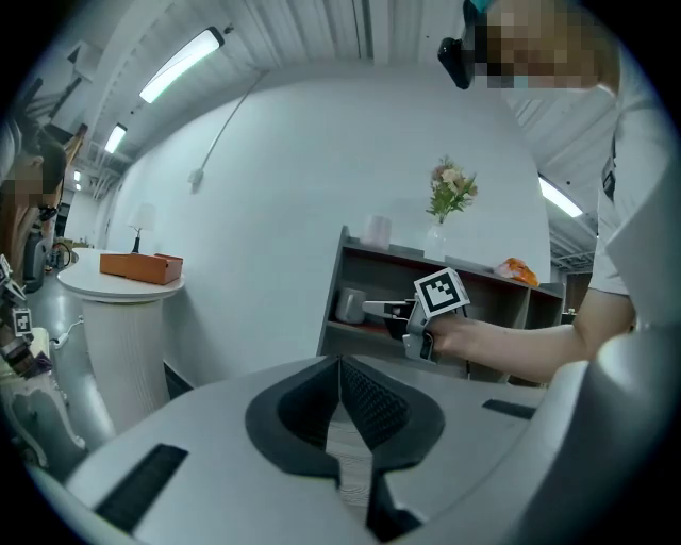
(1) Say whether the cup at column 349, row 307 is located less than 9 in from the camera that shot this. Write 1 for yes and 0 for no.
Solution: 0
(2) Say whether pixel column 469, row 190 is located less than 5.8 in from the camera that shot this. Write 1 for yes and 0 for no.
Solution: 0
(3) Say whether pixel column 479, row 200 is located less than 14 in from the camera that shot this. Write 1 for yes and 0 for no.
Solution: 0
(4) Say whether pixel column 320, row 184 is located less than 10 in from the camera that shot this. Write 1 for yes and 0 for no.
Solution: 0
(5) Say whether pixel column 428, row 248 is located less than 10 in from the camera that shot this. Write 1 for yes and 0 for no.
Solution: 0
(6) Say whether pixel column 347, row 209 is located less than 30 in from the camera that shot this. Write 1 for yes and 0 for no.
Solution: 1
